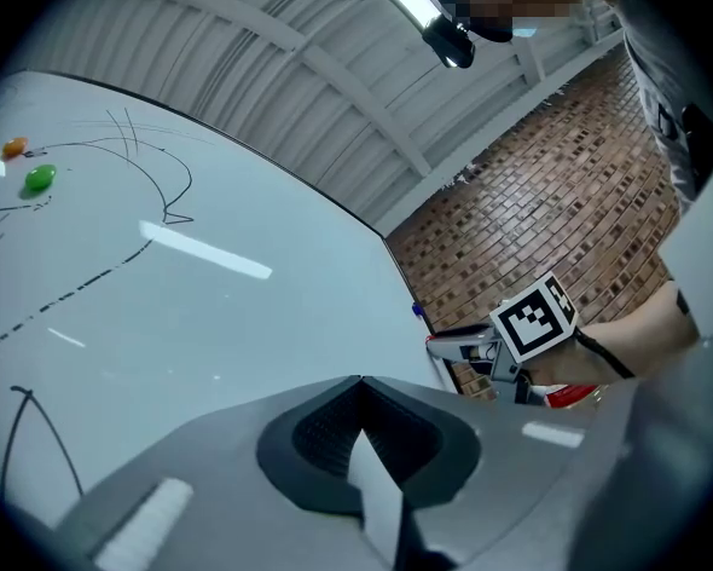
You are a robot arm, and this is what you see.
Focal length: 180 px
Question: Which one is farther, camera-wise: pixel (329, 276) or pixel (250, 230)?
a: pixel (329, 276)
b: pixel (250, 230)
Answer: a: pixel (329, 276)

Question: Tell me if pixel (231, 294) is nearer to the camera than 7.5 cm.
a: Yes
b: No
Answer: b: No

Question: I'd like to know how much farther pixel (251, 221) is than pixel (249, 318) from where the camera is.
a: 3 cm
b: 6 cm
c: 2 cm
d: 4 cm
Answer: b: 6 cm

Question: How far does the camera sit from pixel (434, 286)?
a: 56 cm
b: 106 cm
Answer: b: 106 cm

Question: Kindly provide the distance between pixel (370, 384) and pixel (329, 276).
a: 8 cm
b: 14 cm
Answer: b: 14 cm

Question: how far away is pixel (370, 384) from the camera in this shot
a: 5 cm
b: 9 cm
Answer: b: 9 cm

